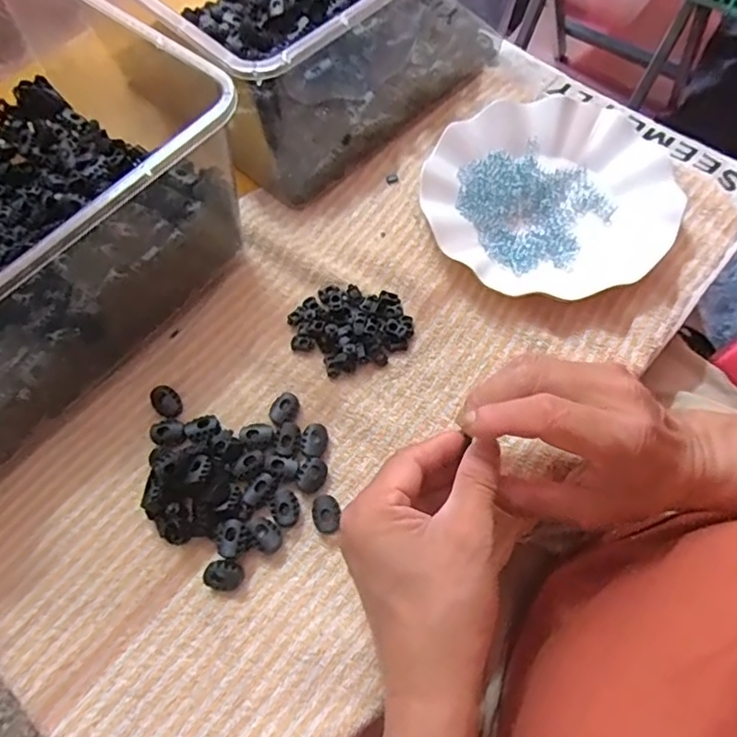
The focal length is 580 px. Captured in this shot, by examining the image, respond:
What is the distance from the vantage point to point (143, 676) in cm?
32.7

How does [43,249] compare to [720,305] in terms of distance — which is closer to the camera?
[43,249]

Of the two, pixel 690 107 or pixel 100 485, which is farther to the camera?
pixel 690 107

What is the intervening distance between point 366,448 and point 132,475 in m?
0.152

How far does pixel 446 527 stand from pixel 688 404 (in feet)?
0.810

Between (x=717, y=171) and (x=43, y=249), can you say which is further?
(x=717, y=171)

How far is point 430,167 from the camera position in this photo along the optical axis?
1.459 ft

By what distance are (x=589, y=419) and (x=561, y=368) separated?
0.034 m

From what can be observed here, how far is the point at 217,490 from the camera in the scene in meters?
0.351

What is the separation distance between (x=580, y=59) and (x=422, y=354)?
1134 mm

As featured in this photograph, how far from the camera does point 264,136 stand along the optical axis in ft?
1.381

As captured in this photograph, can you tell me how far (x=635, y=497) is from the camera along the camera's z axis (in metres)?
0.305

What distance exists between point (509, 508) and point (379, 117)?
0.319 metres

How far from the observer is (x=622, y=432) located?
0.271 m

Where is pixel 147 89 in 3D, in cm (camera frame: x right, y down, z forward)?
(-19.7, -24.9, 51.8)

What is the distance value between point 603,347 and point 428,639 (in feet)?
0.774

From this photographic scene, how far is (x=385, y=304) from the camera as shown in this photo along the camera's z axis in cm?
41.3

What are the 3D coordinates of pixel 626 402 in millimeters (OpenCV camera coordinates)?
(125, 16, 282)

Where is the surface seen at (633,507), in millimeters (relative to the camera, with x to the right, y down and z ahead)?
(139, 73, 305)

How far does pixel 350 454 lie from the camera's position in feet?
1.228

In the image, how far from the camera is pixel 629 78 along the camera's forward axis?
122.5 centimetres

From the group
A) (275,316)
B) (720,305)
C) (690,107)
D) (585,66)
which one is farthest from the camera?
(585,66)

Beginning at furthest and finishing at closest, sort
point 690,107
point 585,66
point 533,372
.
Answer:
point 585,66 > point 690,107 > point 533,372
